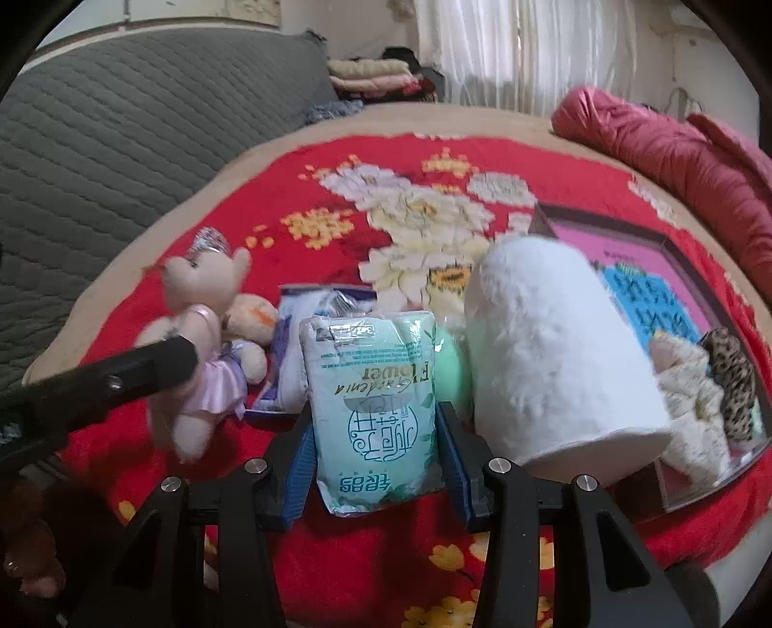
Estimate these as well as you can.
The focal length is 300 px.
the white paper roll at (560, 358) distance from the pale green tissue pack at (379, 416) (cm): 6.8
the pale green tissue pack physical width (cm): 4.3
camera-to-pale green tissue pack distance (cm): 10.0
